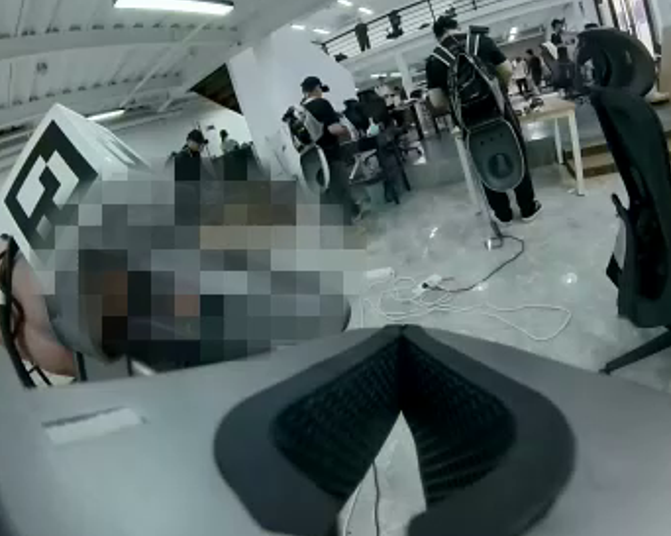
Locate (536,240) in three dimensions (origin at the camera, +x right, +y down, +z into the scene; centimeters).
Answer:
(132.0, -12.1, 168.7)

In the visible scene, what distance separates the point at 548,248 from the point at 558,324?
66.4cm

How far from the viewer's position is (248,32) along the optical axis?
11.072 ft

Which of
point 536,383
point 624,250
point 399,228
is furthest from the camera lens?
point 399,228

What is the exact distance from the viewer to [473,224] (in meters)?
2.26

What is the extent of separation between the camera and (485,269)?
171.7 centimetres

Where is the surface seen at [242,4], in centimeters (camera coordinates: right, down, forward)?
(-132.9, -298.6, 270.0)

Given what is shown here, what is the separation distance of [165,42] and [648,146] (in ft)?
14.31

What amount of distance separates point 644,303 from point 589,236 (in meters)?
1.20

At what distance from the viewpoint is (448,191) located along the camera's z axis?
314.9 centimetres

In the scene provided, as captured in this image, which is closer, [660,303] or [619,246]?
[660,303]

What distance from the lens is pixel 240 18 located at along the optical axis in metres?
3.09

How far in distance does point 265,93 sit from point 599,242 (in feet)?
14.50

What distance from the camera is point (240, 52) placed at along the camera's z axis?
12.170ft

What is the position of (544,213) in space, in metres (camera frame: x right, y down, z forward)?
(1.589, -0.350, 1.888)

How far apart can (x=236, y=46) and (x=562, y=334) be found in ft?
16.40

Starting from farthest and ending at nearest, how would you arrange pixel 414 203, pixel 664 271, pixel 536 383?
pixel 414 203, pixel 664 271, pixel 536 383

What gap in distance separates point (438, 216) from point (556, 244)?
1.24 m

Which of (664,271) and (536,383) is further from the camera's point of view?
(664,271)

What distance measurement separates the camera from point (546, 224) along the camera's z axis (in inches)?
69.35

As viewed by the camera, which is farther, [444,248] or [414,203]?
[414,203]

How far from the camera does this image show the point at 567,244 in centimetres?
149.1

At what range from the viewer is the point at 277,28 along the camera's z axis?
3198mm
